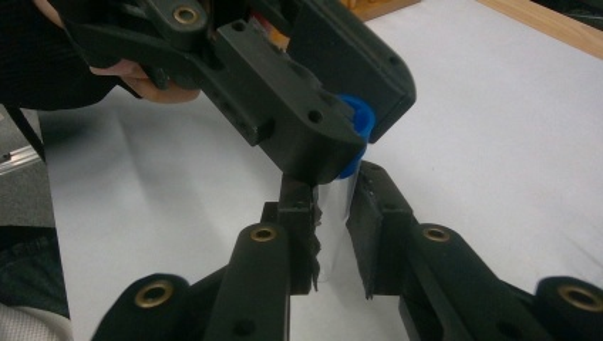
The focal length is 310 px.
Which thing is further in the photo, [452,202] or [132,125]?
[132,125]

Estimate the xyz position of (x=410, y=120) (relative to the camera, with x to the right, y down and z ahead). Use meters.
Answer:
(0.096, -0.044, 0.272)

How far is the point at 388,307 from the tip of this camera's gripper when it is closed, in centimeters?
11.2

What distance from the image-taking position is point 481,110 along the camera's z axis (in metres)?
0.28

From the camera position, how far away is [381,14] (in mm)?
373

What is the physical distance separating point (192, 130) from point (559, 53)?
0.38 meters

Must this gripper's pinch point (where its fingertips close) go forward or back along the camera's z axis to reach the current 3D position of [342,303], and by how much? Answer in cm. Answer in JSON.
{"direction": "forward", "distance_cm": 7.3}

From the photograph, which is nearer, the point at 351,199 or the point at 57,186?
the point at 351,199

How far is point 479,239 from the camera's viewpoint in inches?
8.11

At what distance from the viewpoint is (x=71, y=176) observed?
248mm

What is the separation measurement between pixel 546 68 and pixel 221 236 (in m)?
0.35

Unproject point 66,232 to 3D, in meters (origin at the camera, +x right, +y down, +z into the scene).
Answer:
(-0.168, 0.044, 0.219)

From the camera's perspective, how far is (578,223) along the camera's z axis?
0.688ft

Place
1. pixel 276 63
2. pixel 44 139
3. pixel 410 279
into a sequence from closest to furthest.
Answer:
pixel 410 279 → pixel 276 63 → pixel 44 139

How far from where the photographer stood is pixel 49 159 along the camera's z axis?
26.0cm

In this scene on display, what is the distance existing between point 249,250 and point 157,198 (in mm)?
195

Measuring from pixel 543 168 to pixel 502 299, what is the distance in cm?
24.5

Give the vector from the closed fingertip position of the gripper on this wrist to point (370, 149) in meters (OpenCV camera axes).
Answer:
(0.048, -0.023, 0.142)

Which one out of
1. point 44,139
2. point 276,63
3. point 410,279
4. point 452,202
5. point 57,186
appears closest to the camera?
point 410,279

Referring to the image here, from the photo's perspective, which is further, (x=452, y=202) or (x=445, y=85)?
(x=445, y=85)

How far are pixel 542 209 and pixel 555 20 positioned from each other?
32.0cm

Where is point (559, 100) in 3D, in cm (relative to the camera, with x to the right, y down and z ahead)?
(23.6, -6.4, 28.1)

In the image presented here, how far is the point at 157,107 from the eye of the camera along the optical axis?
293mm

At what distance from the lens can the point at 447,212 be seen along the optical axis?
21.8 cm

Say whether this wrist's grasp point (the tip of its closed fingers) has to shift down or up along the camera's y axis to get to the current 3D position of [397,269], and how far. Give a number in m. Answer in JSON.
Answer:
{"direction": "down", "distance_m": 0.018}

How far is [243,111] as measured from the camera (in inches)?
3.98

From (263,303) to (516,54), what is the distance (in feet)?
1.26
